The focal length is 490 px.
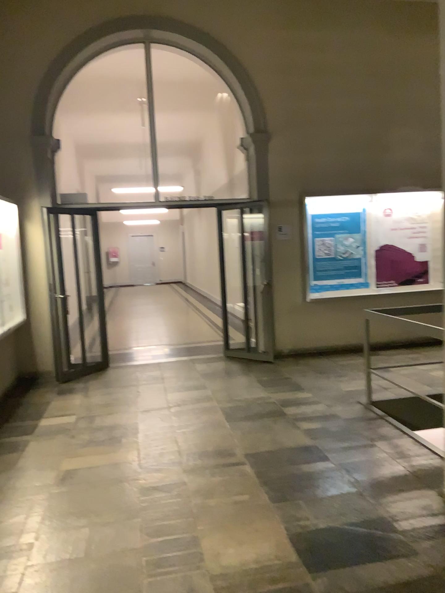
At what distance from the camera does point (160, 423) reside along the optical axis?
4395 mm

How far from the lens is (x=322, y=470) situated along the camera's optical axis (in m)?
3.37

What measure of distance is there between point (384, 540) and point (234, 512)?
842mm

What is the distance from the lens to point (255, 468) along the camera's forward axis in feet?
11.3

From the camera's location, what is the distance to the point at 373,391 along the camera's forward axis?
4.87 metres

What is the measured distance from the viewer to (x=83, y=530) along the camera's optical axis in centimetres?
279

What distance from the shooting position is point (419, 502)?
2.90 m

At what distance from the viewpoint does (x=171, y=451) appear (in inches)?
149

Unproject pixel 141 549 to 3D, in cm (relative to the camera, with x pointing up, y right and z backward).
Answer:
(-136, -42, -259)

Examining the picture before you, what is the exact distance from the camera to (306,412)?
4.51 m

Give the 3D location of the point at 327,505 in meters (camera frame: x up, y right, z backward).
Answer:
(-1.27, 0.62, -2.93)

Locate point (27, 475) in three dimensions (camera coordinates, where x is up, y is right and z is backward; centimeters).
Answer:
(-132, -138, -352)

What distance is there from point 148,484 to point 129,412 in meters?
1.51

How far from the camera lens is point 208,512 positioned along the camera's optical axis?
2.91 metres
